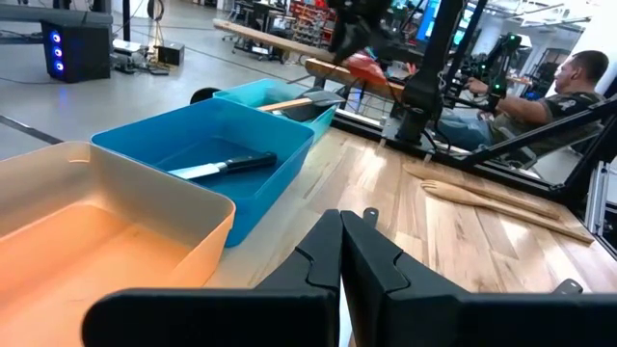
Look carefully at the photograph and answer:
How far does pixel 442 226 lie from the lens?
1.533ft

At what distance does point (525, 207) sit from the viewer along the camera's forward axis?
60.5 cm

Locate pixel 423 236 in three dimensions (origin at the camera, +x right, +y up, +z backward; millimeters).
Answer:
(155, -83, -430)

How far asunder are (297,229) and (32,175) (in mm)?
260

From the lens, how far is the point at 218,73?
4319 millimetres

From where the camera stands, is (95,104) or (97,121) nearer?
(97,121)

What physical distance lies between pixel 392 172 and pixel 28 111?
2768 millimetres

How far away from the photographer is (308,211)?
0.417m

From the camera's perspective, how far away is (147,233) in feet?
1.015

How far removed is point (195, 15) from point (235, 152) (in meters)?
6.083

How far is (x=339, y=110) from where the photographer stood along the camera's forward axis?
0.826 meters

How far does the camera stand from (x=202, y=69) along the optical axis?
4.277 meters

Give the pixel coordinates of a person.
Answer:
(569, 87)

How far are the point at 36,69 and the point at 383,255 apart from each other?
13.316 ft

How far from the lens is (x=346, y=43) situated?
449 mm

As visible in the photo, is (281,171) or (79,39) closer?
(281,171)

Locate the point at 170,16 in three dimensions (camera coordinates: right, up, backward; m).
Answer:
(-2.378, 2.702, -5.237)

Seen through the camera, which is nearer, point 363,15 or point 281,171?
point 281,171
